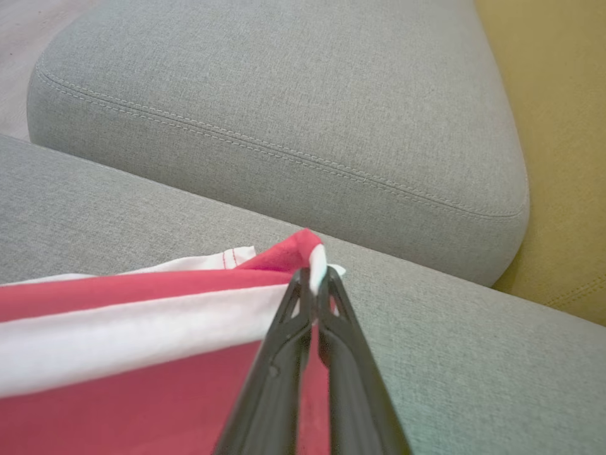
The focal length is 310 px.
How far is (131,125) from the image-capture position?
0.974 feet

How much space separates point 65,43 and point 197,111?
16.7cm

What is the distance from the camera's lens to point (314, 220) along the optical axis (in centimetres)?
30.9

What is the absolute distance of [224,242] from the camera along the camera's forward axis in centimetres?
20.8

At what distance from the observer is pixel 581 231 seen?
0.310 m

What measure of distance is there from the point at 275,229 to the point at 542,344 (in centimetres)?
19.6

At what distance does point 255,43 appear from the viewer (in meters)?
0.348

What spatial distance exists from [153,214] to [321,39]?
293 mm

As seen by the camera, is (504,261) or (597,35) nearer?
(504,261)

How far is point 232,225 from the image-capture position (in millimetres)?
219

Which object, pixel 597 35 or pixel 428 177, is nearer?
pixel 428 177

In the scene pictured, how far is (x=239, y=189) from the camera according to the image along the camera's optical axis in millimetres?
305

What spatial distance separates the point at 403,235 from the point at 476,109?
8.02 inches

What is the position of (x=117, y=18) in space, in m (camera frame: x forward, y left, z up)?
(0.361, 0.205, 0.231)

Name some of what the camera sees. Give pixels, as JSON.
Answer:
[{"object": "garment", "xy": [95, 353]}]

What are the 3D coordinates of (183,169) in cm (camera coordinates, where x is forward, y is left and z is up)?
(30.3, 11.3, 5.4)

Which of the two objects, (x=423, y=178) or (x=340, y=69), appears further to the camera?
(x=340, y=69)

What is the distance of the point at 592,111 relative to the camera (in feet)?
1.115
